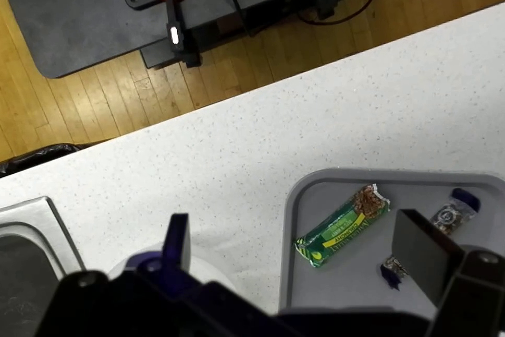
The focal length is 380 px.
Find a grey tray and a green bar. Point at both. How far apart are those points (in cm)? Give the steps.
Grey tray: pixel (331, 287), depth ≈ 55.2 cm
Green bar: pixel (342, 226), depth ≈ 50.1 cm
Difference in the image plane ≈ 9.5 cm
Depth difference = 55.2 − 50.1 = 5.1 cm
Straight-line distance = √(difference in the image plane² + depth difference²) = √(9.5² + 5.1²) = 10.8 cm
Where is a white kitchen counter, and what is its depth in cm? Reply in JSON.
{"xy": [222, 156], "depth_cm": 51.7}
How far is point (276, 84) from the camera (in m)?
0.49
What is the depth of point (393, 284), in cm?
52.8
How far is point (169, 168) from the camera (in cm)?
52.5
